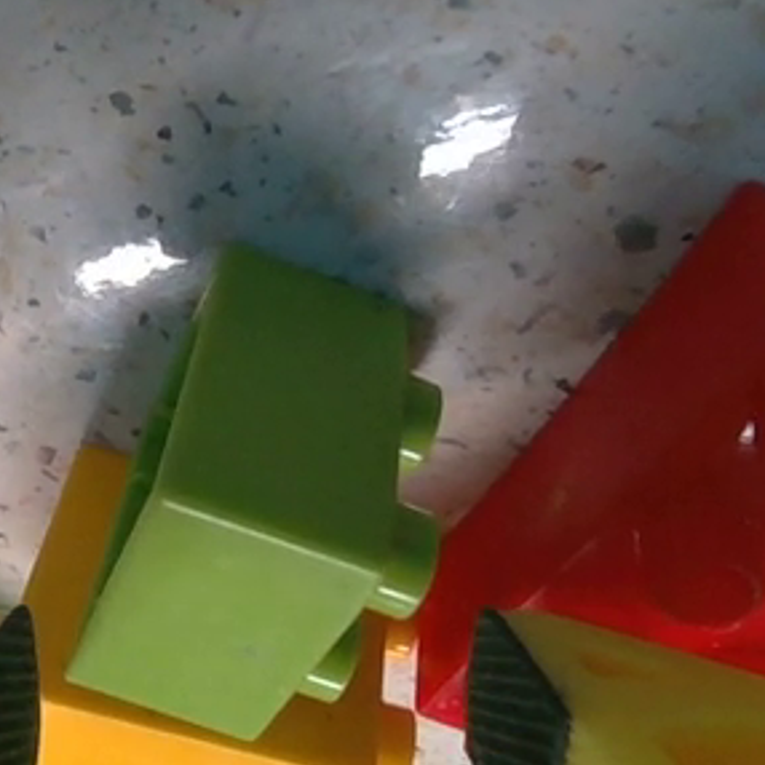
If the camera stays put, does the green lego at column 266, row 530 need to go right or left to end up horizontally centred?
right

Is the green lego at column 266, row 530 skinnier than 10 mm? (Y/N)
N

